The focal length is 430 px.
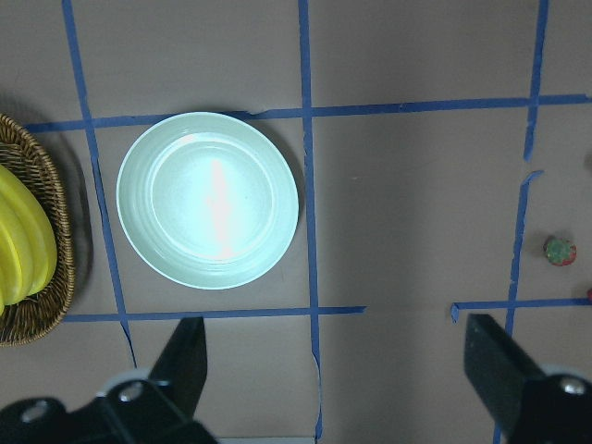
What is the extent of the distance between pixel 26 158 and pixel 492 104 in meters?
0.499

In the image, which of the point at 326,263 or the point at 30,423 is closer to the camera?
the point at 30,423

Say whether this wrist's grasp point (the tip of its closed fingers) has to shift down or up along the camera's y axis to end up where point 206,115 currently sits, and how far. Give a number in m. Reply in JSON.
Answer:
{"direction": "up", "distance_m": 0.146}

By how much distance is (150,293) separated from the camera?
1.726 feet

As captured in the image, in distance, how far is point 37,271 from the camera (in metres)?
0.463

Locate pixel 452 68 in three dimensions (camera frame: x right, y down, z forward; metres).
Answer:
(0.153, -0.156, 0.444)

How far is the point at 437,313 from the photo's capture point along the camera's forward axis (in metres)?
0.528

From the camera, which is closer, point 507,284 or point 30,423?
point 30,423

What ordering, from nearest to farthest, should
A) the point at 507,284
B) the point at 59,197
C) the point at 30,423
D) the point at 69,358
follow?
the point at 30,423
the point at 59,197
the point at 507,284
the point at 69,358

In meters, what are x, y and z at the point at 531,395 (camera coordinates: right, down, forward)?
(0.055, 0.043, 0.105)

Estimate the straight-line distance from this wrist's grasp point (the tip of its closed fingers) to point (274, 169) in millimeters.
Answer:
324

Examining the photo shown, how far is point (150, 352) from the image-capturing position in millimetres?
552

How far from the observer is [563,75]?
0.445 meters

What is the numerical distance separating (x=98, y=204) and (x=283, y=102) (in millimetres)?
241

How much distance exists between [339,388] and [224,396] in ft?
0.499

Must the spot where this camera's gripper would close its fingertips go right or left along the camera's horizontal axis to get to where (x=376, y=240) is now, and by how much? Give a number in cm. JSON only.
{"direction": "right", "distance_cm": 7.2}

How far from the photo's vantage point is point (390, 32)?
1.428ft

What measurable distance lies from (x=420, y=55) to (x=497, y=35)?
0.078m

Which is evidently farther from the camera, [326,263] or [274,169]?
[326,263]

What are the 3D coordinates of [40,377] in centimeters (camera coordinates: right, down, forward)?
(-34.5, 20.7, 56.5)

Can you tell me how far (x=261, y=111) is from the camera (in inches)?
18.13

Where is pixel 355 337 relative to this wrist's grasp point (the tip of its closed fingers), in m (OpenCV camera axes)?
(0.053, 0.107, 0.380)

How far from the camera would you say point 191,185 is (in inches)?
18.92

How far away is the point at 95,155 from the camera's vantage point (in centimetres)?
47.8

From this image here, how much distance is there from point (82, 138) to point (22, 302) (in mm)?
217

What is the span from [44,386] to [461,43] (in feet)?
2.145

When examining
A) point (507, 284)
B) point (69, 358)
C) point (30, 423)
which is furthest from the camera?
point (69, 358)
